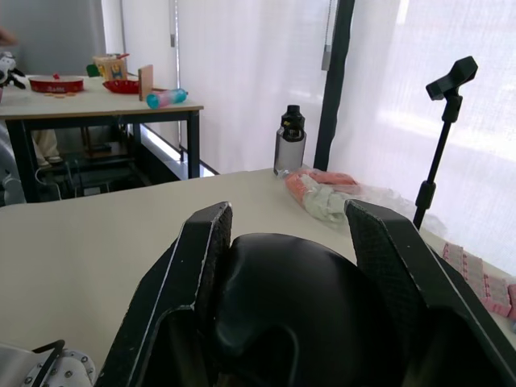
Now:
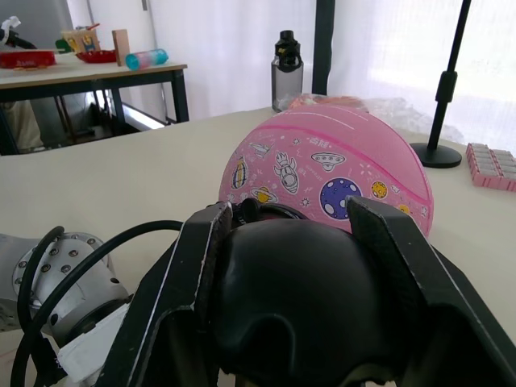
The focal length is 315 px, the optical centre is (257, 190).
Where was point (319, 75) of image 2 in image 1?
[323, 140]
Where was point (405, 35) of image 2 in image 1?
[402, 122]
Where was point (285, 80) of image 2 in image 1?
[288, 149]
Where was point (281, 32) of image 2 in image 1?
[289, 106]
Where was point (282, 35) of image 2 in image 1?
[289, 109]
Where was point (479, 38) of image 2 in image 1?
[467, 140]
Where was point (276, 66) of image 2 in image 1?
[280, 136]
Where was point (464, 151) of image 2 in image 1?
[442, 249]
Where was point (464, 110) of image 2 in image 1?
[451, 200]
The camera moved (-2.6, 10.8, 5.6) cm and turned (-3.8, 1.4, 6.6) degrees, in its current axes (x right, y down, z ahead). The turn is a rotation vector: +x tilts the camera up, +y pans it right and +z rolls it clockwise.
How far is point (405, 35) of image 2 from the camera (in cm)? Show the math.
In image 1: (402, 122)
Lens distortion: small
With the camera's turn undone = (402, 122) rotated by (3.8, -1.4, -6.6) degrees = (385, 85)
Shift in y = 85 - 35 = 50 px
Pixels from centre = 85 - 190 = -105 px
Depth = (focal length × move down - pixels from centre × move ahead) / shift = (315 × 10.8 - (-105) × 5.6) / 50 = (3402 - (-588)) / 50 = 3990 / 50 = 79.8 cm
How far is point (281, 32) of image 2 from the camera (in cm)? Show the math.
In image 1: (289, 106)
Lens distortion: small
With the camera's turn undone = (289, 106) rotated by (3.8, -1.4, -6.6) degrees = (271, 81)
Shift in y = 81 - 32 = 49 px
Pixels from centre = 81 - 190 = -109 px
Depth = (focal length × move down - pixels from centre × move ahead) / shift = (315 × 10.8 - (-109) × 5.6) / 49 = (3402 - (-610.4)) / 49 = 4012.4 / 49 = 81.9 cm
